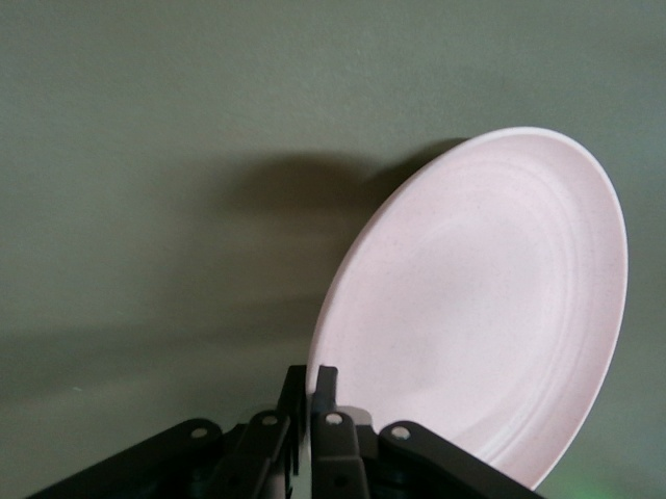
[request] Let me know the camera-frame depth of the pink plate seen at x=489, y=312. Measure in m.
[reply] The distance between the lens and the pink plate seen at x=489, y=312 is 0.210 m.
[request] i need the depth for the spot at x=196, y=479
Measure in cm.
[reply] The range from the camera to the spot at x=196, y=479 is 10.8 cm.
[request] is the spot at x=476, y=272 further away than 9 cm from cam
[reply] yep
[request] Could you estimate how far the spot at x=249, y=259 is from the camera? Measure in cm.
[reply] Seen from the camera, the spot at x=249, y=259 lies at a depth of 22.4 cm.
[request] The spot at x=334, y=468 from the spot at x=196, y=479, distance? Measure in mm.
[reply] The spot at x=334, y=468 and the spot at x=196, y=479 sit about 44 mm from each other.
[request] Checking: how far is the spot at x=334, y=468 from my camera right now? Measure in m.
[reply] Along the camera's viewing axis, the spot at x=334, y=468 is 0.090 m out.
